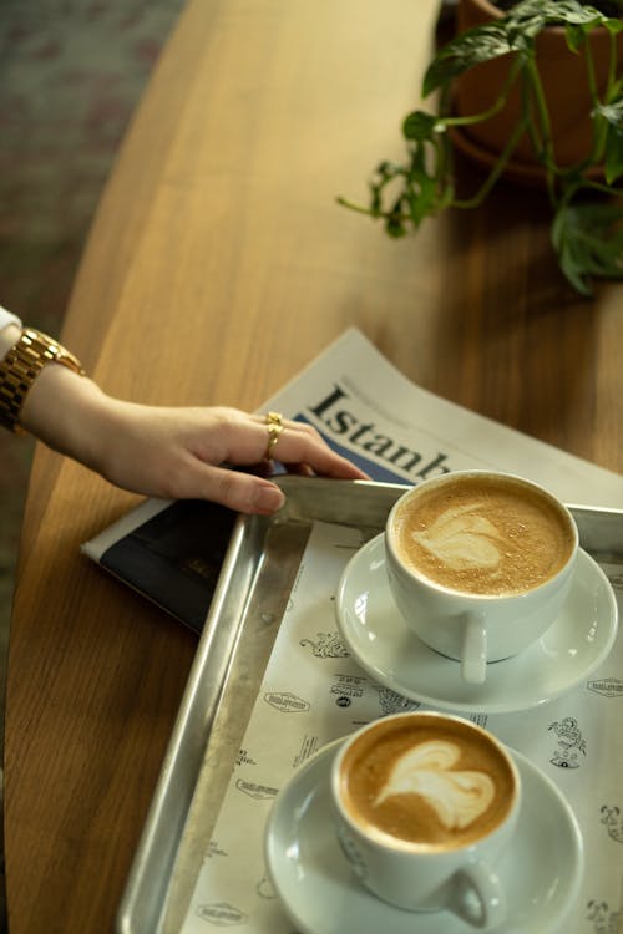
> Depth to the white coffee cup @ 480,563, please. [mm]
856mm
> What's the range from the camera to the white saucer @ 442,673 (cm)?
85.9cm
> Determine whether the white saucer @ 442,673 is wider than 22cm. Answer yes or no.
No
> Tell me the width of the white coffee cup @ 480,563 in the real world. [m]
0.100m
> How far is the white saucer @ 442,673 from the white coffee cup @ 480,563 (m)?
0.063m
